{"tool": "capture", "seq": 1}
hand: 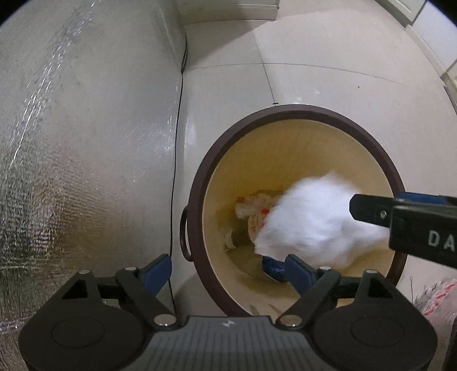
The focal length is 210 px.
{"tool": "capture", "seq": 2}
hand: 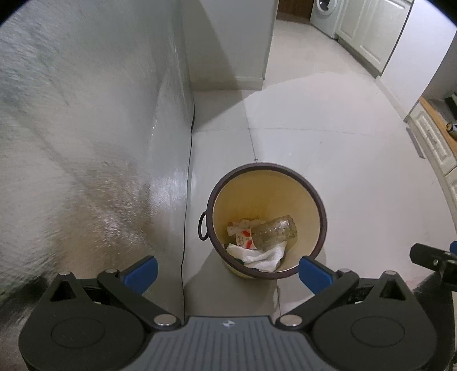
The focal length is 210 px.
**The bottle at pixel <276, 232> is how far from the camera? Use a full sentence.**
The distance from the camera to the bottle at pixel <276, 232> is 56.0 cm.

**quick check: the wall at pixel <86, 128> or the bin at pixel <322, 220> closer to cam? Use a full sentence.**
Of the two, the wall at pixel <86, 128> and the bin at pixel <322, 220>, the one nearest the camera is the wall.

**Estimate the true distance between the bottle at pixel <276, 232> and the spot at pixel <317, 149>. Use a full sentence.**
The actual distance between the bottle at pixel <276, 232> and the spot at pixel <317, 149> is close to 49.6 cm.

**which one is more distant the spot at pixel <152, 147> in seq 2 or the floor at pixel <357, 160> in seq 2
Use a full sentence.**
Checking the spot at pixel <152, 147> in seq 2 against the floor at pixel <357, 160> in seq 2, the farther from the camera turns out to be the floor at pixel <357, 160> in seq 2.

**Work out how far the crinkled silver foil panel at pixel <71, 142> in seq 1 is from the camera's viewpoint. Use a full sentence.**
The range from the camera to the crinkled silver foil panel at pixel <71, 142> in seq 1 is 14.1 cm.

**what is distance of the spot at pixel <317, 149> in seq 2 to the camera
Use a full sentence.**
The z-distance from the camera to the spot at pixel <317, 149> in seq 2 is 83.9 cm.

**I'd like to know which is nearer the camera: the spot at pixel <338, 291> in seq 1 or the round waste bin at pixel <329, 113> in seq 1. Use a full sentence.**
Of the spot at pixel <338, 291> in seq 1 and the round waste bin at pixel <329, 113> in seq 1, the shallower in depth is the spot at pixel <338, 291> in seq 1.

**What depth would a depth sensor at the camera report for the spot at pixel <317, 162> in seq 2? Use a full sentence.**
The distance between the lens and the spot at pixel <317, 162> in seq 2 is 81.0 cm.

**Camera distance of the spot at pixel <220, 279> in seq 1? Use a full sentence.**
The depth of the spot at pixel <220, 279> in seq 1 is 18.7 cm.

